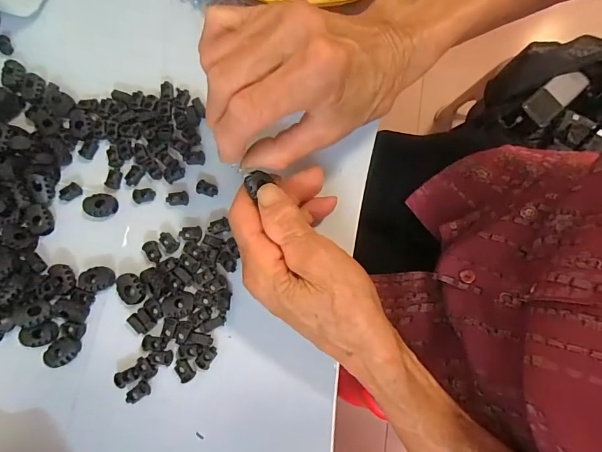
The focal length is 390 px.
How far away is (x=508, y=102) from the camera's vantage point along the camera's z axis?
0.709 meters

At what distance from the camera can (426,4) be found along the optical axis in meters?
0.229

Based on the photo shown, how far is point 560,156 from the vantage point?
39.8 centimetres

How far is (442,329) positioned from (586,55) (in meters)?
0.605

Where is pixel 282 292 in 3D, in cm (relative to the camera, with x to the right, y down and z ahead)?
(-1.0, 3.6, 20.8)

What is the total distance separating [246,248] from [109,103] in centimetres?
16.9

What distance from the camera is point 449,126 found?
3.289 ft

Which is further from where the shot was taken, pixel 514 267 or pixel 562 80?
pixel 562 80

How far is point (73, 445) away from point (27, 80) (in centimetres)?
26.3

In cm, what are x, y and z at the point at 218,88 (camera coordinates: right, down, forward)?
(-4.1, -6.9, 19.4)

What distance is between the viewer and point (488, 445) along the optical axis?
0.246m

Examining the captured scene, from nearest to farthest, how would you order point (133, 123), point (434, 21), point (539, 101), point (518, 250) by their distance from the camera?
point (434, 21) < point (133, 123) < point (518, 250) < point (539, 101)

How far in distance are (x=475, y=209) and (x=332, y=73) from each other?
253mm

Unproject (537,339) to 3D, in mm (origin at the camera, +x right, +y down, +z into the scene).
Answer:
(148, 71, 243)

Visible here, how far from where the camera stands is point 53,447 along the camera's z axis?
244mm

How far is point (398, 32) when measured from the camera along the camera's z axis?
22.1 centimetres

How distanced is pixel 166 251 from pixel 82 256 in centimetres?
6.2

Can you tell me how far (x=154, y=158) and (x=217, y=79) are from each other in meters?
0.115

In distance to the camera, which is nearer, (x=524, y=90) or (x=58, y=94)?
(x=58, y=94)

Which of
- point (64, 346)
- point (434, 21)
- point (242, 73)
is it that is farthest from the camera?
point (64, 346)

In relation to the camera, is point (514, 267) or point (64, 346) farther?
point (514, 267)

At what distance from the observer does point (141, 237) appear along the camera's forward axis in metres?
0.277

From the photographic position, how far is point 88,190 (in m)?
0.285
